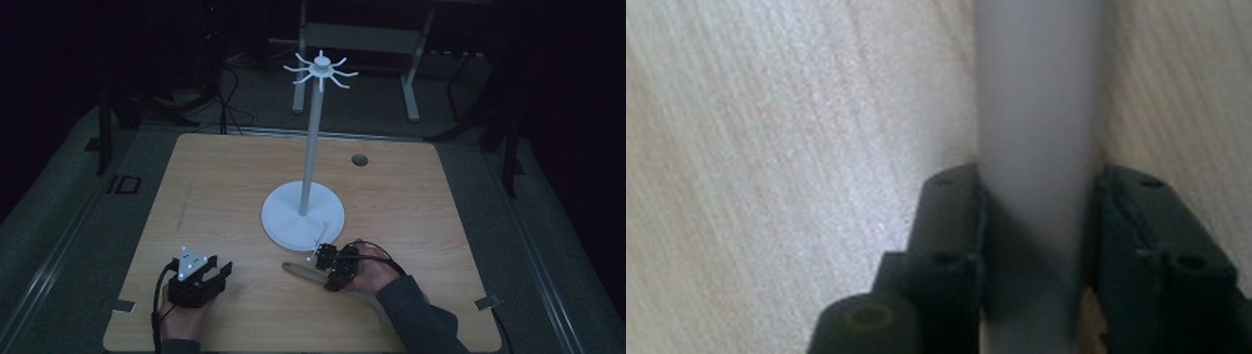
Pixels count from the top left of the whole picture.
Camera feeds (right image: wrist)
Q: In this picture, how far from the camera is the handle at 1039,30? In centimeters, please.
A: 7.8 cm
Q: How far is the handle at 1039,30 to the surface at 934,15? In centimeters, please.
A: 3.4 cm
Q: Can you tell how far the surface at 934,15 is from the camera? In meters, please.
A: 0.107 m
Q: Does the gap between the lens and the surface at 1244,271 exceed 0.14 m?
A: no
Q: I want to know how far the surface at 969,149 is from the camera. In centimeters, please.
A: 11.0 cm
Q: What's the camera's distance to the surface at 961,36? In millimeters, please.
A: 107 mm
